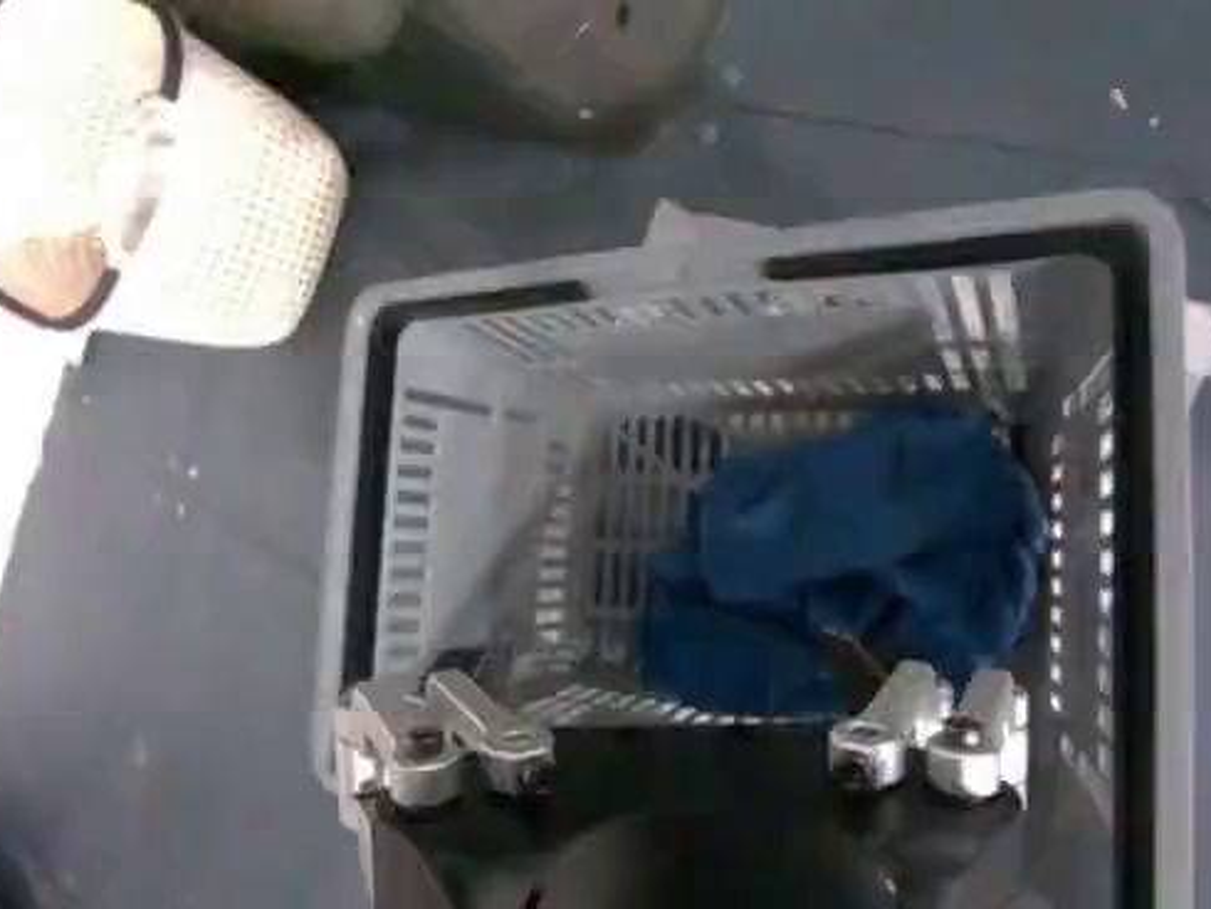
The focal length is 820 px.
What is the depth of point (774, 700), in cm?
40.1
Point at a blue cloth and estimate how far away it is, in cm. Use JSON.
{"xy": [940, 542], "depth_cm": 36.6}
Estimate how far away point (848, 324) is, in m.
0.33
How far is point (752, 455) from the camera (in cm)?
40.3
